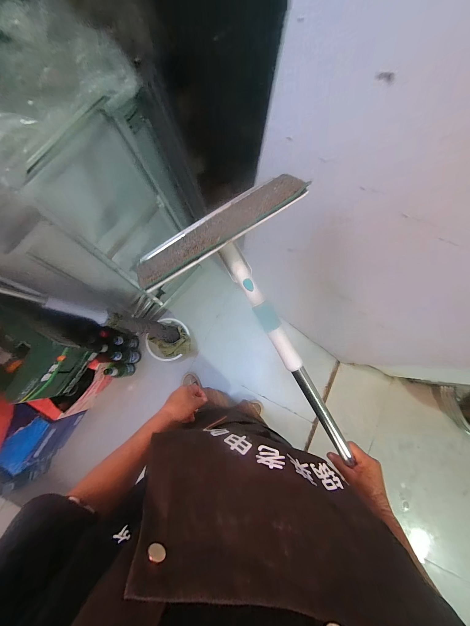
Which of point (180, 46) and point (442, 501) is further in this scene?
point (442, 501)

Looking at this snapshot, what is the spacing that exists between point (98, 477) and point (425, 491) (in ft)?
5.095

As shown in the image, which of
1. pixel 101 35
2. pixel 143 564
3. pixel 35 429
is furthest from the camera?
pixel 35 429

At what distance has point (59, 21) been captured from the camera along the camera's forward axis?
25.47 inches

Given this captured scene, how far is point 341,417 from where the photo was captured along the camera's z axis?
1283mm

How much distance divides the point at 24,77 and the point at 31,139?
182 mm

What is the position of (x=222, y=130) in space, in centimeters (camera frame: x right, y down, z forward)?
(-5.3, -78.3, 100.1)

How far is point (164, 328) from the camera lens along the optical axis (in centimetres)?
124.8

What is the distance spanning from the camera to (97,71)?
2.040 feet

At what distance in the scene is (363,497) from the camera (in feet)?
1.366

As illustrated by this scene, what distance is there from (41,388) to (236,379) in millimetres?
895

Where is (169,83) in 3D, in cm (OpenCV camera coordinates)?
(-25.8, -90.6, 92.4)

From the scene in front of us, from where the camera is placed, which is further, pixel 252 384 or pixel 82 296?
pixel 252 384

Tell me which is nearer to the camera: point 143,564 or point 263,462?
point 143,564

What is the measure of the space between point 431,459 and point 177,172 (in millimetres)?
1865

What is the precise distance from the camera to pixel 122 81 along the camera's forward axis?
655 mm

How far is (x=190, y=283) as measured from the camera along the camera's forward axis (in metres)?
1.353

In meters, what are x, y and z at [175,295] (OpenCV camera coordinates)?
(-0.342, -0.102, 1.355)

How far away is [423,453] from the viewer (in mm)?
1191

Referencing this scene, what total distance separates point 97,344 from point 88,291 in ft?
0.903

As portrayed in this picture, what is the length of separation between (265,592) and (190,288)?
50.96 inches

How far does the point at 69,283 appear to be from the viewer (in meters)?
0.937

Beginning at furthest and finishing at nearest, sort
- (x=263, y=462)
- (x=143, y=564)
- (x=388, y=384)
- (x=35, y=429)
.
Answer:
(x=388, y=384) → (x=35, y=429) → (x=263, y=462) → (x=143, y=564)
